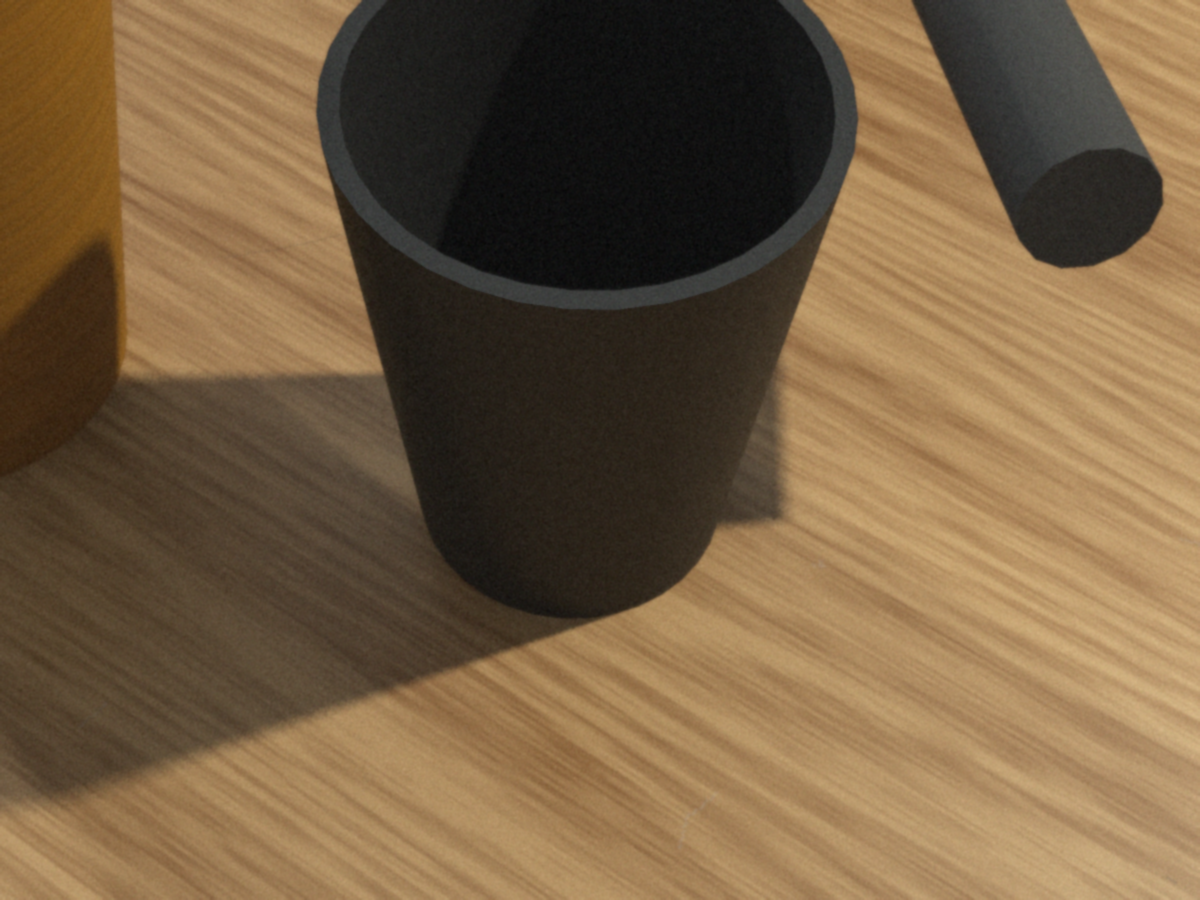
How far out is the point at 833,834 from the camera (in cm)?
32.4

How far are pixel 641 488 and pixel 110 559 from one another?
94mm

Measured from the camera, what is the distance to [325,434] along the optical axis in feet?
1.19

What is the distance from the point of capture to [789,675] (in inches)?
13.39

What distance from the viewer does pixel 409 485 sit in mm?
358

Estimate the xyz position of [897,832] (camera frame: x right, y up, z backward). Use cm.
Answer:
(4.5, -5.8, -32.5)

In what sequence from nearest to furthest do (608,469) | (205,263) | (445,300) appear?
(445,300) < (608,469) < (205,263)

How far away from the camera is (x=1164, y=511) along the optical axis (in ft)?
1.18

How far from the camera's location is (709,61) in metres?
0.31

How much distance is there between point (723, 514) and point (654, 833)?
0.194ft

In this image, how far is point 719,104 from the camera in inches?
12.47

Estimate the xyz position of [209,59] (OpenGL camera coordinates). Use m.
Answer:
(-0.075, 0.075, -0.414)

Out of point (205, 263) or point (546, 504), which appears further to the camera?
point (205, 263)

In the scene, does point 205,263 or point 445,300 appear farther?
point 205,263

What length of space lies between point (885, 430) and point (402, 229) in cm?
12.5

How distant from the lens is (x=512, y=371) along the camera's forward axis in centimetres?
28.0

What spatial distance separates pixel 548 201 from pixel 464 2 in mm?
43
